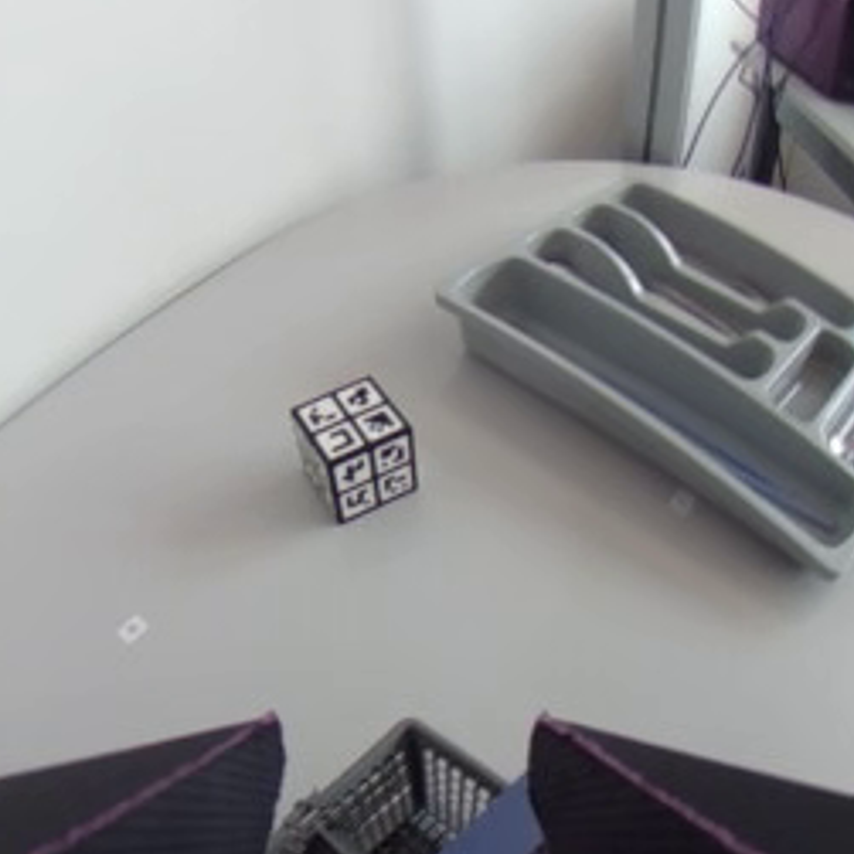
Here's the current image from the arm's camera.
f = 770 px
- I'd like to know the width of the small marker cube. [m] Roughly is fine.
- The small marker cube is approximately 0.07 meters in width.
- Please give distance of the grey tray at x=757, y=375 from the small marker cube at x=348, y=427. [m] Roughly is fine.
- The distance of the grey tray at x=757, y=375 from the small marker cube at x=348, y=427 is about 0.32 meters.
